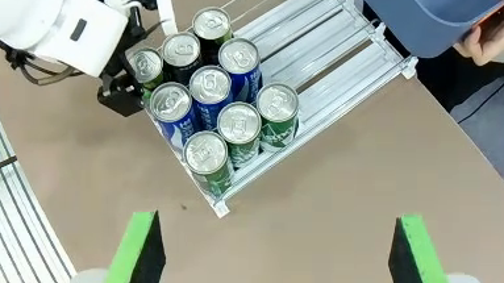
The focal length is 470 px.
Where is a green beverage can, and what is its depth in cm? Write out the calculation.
Position in the image: (207, 154)
Opposite edges: (193, 173), (228, 155)
Apparent size = √((228 − 193)² + (173 − 155)²) = 39 px
Real size ≈ 4.6 cm
Depth = focal length × real size ÷ apparent size = 470 × 4.6 ÷ 39 = 55.4 cm
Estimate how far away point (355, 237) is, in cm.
63.9
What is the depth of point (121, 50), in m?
0.492
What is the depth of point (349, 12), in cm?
77.4
